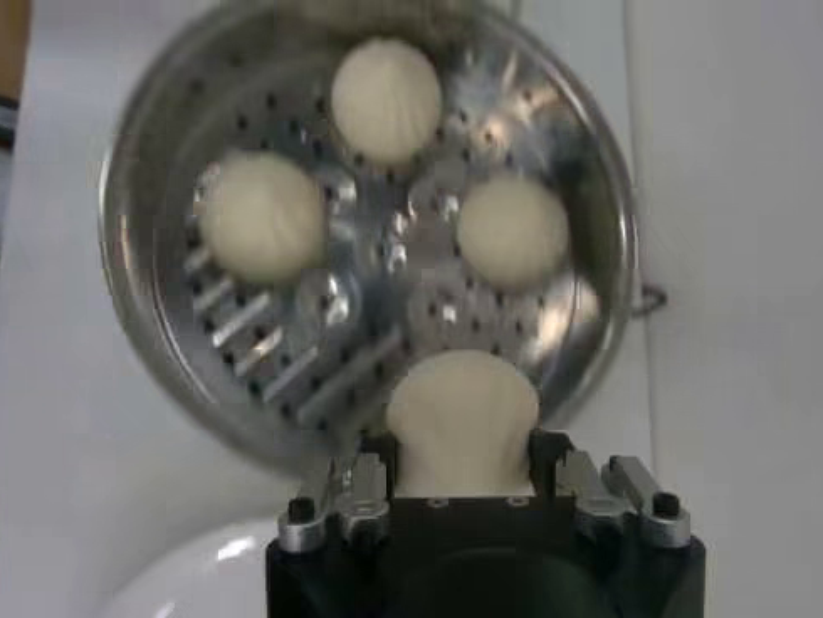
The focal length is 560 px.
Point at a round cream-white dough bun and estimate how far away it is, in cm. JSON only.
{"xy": [385, 91], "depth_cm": 34.2}
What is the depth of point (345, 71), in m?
0.348
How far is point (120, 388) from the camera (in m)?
0.457
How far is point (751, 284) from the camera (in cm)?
59.9
